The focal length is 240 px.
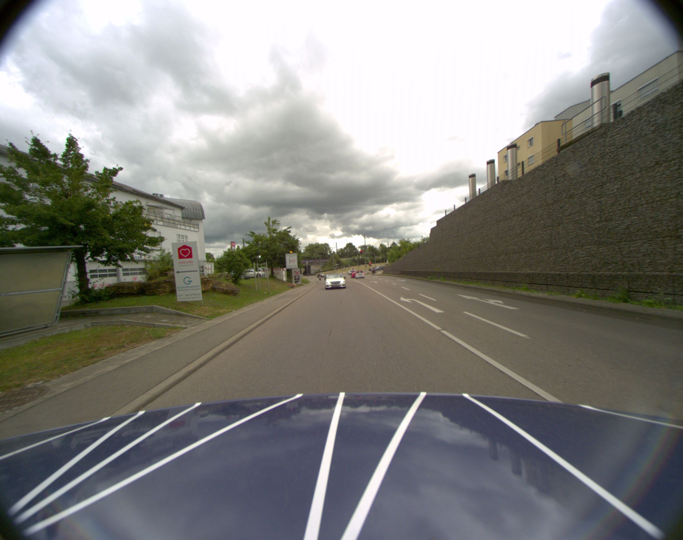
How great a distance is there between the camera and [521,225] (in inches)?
473

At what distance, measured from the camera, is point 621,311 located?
6.65m

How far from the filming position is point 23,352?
5525 millimetres

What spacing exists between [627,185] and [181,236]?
4444cm

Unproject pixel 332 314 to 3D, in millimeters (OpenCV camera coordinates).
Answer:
(-413, 1607, 9207)

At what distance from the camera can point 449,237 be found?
2193cm

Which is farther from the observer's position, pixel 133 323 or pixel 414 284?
pixel 414 284

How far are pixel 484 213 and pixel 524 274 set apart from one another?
586cm

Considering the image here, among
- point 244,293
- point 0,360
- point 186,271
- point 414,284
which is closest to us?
point 0,360

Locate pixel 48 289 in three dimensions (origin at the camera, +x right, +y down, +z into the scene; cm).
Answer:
(-828, 47, 675)

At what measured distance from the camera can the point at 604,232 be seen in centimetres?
783

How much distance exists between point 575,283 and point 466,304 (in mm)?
3609

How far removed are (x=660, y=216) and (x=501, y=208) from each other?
798 cm

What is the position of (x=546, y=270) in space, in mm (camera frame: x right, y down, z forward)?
(8728, -90, 10299)

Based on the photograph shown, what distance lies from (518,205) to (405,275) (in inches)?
1062

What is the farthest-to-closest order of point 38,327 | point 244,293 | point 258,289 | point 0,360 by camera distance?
point 258,289 → point 244,293 → point 38,327 → point 0,360

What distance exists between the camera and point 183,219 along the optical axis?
42.7 meters

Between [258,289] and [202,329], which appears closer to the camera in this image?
[202,329]

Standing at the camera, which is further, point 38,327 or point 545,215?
point 545,215

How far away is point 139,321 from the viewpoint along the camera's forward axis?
7.58 meters

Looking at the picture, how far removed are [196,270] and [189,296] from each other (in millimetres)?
1120

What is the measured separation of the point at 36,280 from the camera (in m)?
6.53

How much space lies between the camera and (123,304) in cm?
982
